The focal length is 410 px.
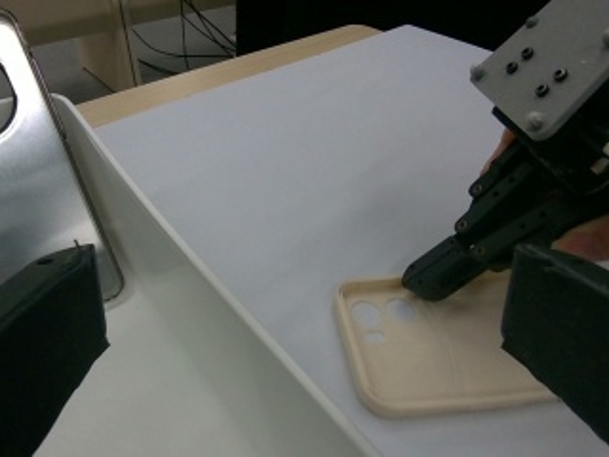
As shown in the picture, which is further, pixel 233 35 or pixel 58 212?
pixel 233 35

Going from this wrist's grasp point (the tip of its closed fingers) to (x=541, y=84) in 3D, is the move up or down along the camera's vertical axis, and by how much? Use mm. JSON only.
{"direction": "up", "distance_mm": 62}

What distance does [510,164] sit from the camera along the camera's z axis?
225mm

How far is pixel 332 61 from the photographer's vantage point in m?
0.52

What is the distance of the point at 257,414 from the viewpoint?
0.16 metres

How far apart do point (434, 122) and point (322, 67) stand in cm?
16.2

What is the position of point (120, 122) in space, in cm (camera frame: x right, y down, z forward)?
(-17.8, -10.2, 38.5)

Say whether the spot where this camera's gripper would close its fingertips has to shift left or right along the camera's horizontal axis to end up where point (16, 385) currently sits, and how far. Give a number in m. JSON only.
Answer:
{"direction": "left", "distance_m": 0.044}

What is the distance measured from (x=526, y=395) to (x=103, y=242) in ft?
0.80

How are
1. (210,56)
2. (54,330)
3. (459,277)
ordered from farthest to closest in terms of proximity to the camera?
(210,56) → (459,277) → (54,330)

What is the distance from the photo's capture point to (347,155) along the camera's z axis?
0.38 metres

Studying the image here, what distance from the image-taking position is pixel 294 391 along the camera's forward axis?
0.12 metres

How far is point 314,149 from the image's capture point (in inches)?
14.95

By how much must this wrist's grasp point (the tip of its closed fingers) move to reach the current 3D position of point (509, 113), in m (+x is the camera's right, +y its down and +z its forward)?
(0.082, -0.054, 0.059)

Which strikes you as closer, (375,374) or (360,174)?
(375,374)

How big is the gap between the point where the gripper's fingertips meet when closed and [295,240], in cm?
17.9

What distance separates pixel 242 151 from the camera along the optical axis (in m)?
0.37

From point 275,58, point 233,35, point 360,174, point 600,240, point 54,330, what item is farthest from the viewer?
point 233,35

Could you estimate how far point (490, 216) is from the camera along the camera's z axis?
0.742ft

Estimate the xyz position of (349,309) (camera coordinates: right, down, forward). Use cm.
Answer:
(2.7, 4.9, 25.4)

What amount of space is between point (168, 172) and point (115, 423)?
0.21 m

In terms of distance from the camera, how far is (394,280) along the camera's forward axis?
0.875 ft

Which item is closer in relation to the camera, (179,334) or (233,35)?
(179,334)

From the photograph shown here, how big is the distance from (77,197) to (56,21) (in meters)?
1.50

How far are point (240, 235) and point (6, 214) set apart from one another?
0.466 ft

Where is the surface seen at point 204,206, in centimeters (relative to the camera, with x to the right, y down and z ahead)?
(-7.7, -1.7, 31.0)

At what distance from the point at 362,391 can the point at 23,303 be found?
0.18 metres
